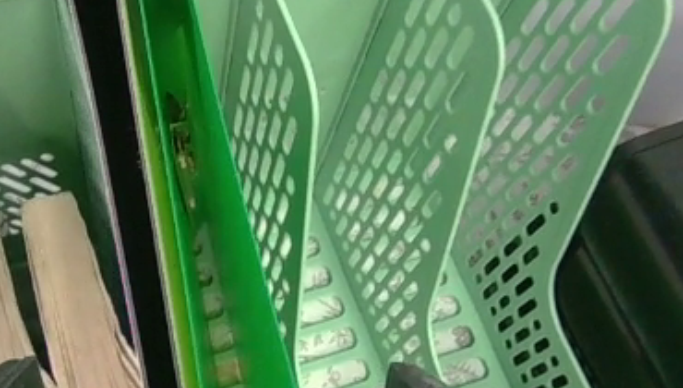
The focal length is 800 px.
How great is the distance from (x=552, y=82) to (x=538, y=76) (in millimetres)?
12

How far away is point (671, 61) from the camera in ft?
1.99

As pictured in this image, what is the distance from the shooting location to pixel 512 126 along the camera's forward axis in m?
0.48

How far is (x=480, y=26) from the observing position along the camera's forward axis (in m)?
0.34

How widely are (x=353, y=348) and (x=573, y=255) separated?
0.16 metres

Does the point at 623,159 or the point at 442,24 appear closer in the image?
the point at 442,24

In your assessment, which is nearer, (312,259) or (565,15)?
(565,15)

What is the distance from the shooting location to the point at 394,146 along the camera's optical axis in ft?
1.45

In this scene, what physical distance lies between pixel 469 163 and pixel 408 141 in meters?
0.06

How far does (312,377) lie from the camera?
528 mm

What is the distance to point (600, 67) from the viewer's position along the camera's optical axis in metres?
0.41

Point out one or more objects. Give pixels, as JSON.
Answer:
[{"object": "black folder", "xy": [131, 272]}, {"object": "green folder", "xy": [211, 346]}]

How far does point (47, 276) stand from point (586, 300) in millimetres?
301

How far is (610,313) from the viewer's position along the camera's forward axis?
1.493 ft

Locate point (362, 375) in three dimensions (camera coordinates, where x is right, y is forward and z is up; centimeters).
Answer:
(1.3, 53.5, -12.3)

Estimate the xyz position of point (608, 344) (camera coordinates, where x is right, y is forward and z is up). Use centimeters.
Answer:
(14.6, 46.1, -8.5)

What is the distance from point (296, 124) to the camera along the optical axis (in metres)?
0.32

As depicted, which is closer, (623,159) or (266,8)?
(266,8)
